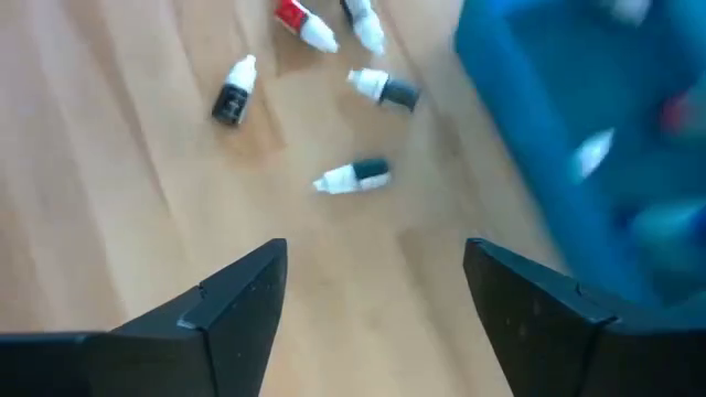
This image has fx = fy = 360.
**Can you see the loose food coloring bottles? (Y/N)**
Y

